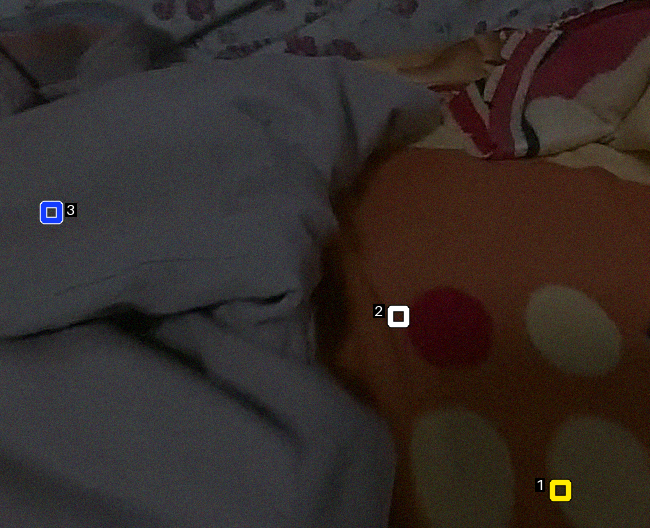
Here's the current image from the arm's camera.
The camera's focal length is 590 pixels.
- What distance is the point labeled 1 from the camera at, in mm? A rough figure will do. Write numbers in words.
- One hundred thirty-two millimetres
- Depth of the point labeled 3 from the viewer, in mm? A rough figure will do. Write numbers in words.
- Two hundred seven millimetres
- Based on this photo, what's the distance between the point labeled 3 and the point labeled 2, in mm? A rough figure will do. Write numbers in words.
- One hundred thirty-three millimetres
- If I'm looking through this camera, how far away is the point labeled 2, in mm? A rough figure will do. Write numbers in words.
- One hundred eighty-five millimetres
